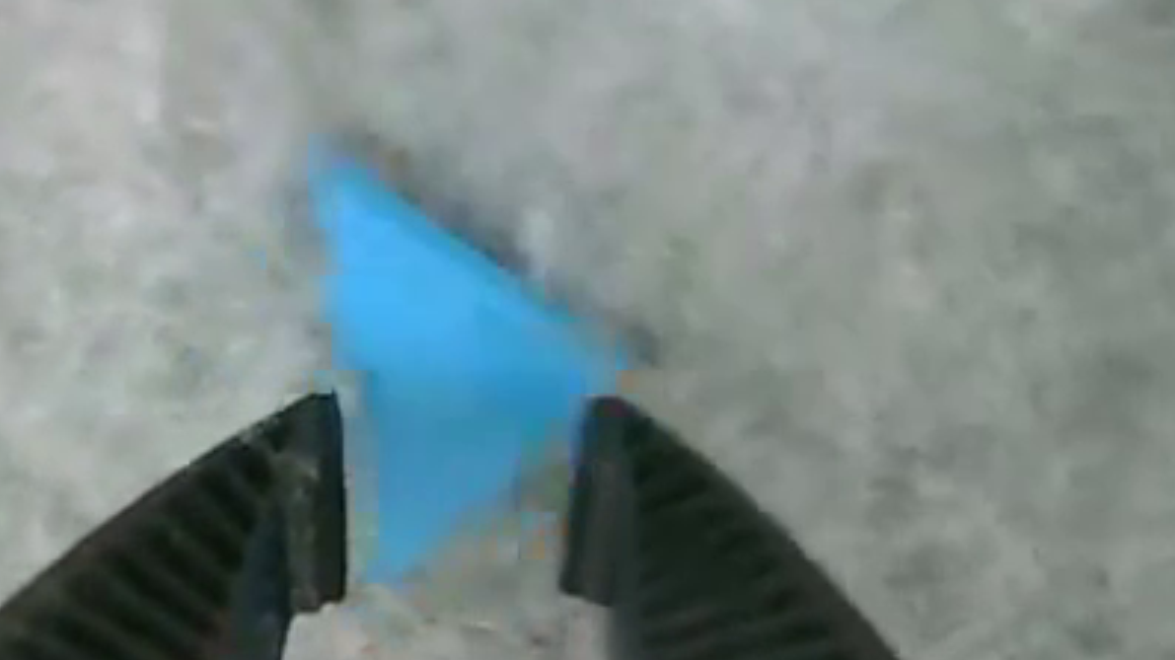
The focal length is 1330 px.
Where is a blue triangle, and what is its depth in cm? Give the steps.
Location: (436, 344)
Opposite edges: (336, 363), (591, 328)
Span in the image = √((591 - 336)² + (363 - 328)²) = 257 px
Real span ≈ 2.5 cm
Depth = focal length · real span / span in the image = 1330 · 2.5 / 257 = 12.9 cm
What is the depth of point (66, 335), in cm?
13.0
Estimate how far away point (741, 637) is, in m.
0.095
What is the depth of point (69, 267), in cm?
12.7
